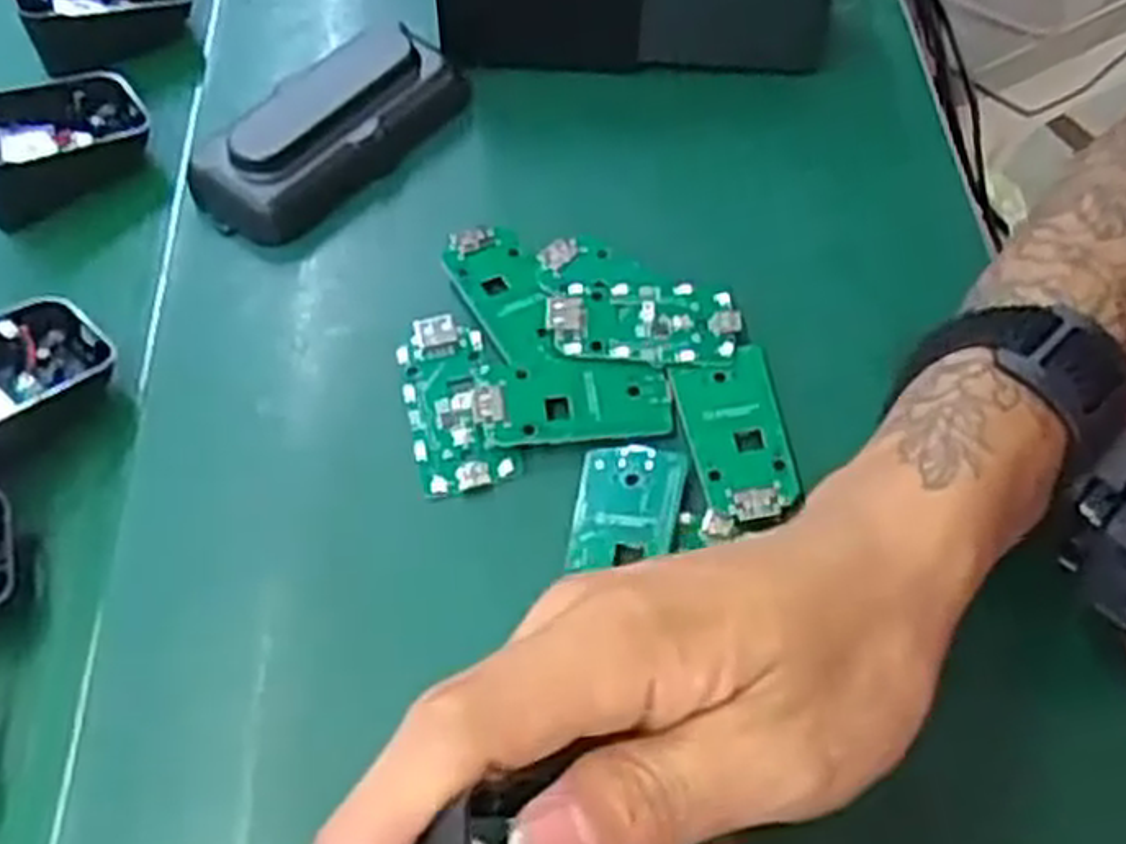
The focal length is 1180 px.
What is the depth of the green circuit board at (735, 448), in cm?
37.6
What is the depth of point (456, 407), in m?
0.38
